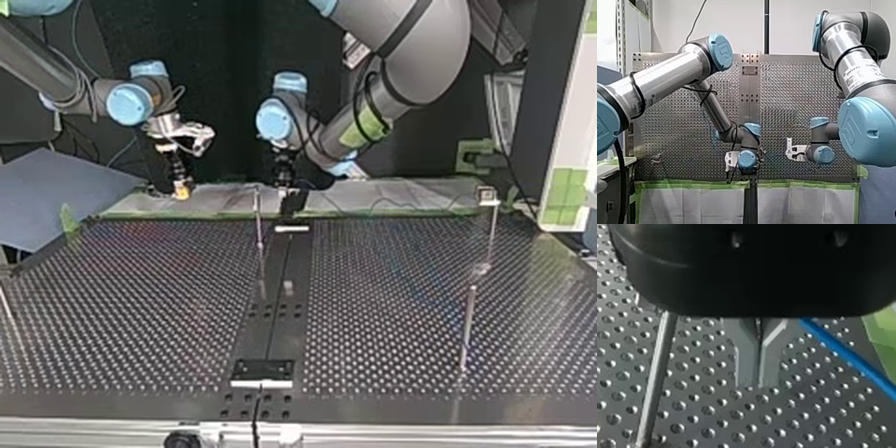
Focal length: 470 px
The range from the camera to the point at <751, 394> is 34.0cm.
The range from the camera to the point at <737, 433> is 30.7cm.
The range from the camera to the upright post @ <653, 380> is 23.9cm.
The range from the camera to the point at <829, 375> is 38.4cm.
